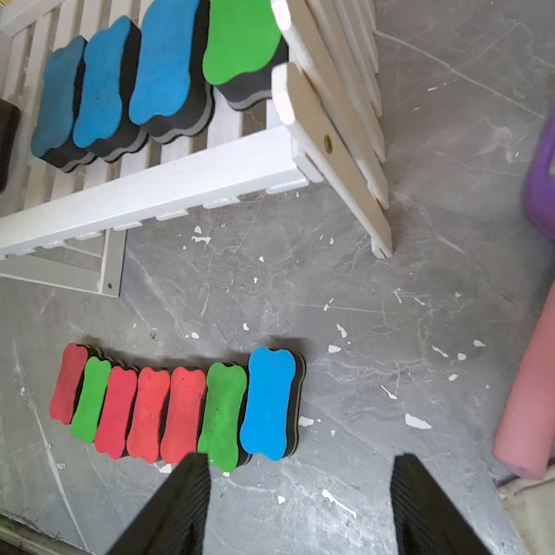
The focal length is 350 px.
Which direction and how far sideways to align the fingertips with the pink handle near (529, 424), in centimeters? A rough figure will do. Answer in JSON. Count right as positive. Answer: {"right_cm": 12}
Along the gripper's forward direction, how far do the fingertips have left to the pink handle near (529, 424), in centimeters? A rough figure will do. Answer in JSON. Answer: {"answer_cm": 7}
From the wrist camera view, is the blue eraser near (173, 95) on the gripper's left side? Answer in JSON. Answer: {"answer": true}
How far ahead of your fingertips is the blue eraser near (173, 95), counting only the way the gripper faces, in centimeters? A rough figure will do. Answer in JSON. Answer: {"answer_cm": 12}
